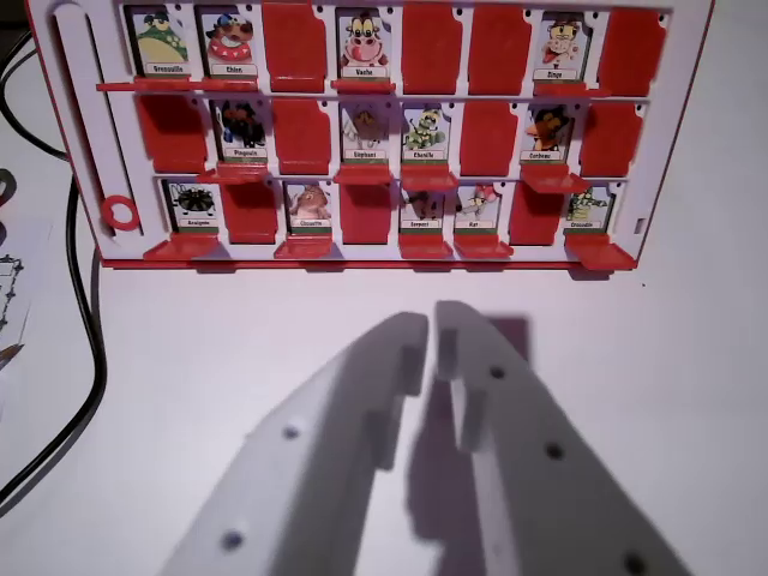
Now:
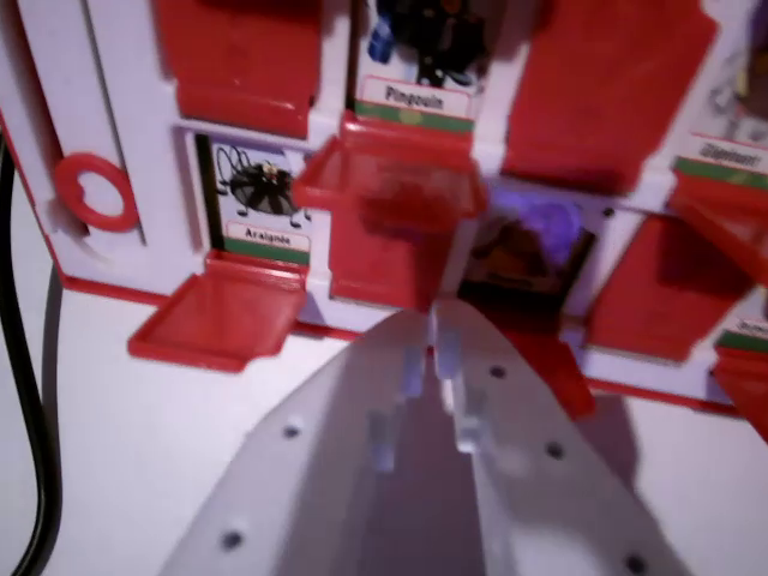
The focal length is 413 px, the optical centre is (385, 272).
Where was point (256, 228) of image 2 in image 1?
[192, 219]
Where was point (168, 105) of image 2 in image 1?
[150, 168]
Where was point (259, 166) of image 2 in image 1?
[190, 190]
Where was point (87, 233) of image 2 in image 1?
[114, 234]
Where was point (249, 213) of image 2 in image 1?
[188, 212]
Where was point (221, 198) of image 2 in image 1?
[175, 208]
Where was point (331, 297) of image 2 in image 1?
[232, 245]
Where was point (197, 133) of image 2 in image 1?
[162, 179]
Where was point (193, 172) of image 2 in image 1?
[162, 196]
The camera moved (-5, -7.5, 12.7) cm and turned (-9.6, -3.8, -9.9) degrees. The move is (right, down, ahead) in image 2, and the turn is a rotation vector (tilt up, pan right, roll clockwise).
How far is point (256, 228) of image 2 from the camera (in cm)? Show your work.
In image 1: (192, 219)
Lens distortion: small
Corrected for the turn = (192, 219) rotated by (9.6, 3.8, 9.9) degrees = (235, 118)
Parallax in y = 118 - 228 = -110 px
Pixels from centre = 118 - 272 = -154 px
Depth = (focal length · move down - pixels from centre · move ahead) / parallax = (413 · (-7.5) - (-154) · 12.7) / (-110) = (-3097.5 - (-1955.8)) / (-110) = -1141.7 / (-110) = 10.4 cm
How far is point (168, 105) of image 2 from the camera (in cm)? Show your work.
In image 1: (150, 168)
Lens distortion: small
Corrected for the turn = (150, 168) rotated by (9.6, 3.8, 9.9) degrees = (199, 57)
Parallax in y = 57 - 105 = -48 px
Pixels from centre = 57 - 272 = -215 px
Depth = (focal length · move down - pixels from centre · move ahead) / parallax = (413 · (-7.5) - (-215) · 12.7) / (-48) = (-3097.5 - (-2730.5)) / (-48) = -367 / (-48) = 7.6 cm
